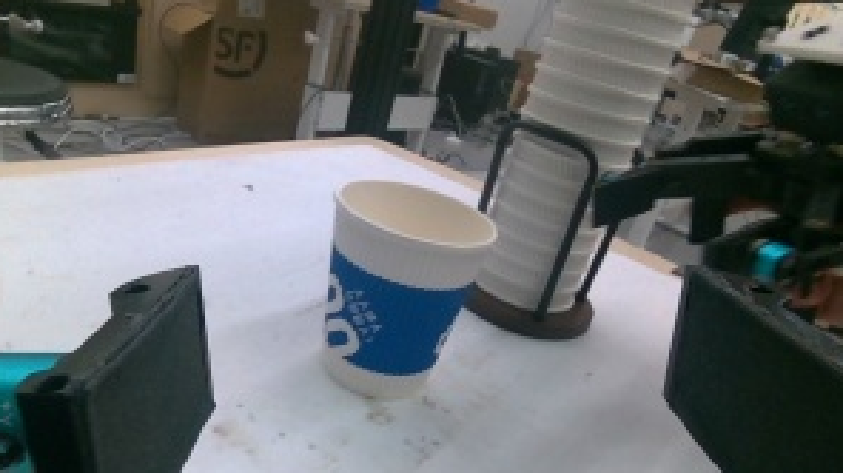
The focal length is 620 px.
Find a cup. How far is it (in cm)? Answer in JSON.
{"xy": [394, 252], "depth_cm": 26.4}
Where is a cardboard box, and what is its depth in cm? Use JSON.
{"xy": [243, 61], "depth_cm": 259.8}
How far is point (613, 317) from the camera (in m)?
0.470
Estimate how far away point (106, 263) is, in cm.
36.4
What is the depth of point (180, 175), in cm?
51.7
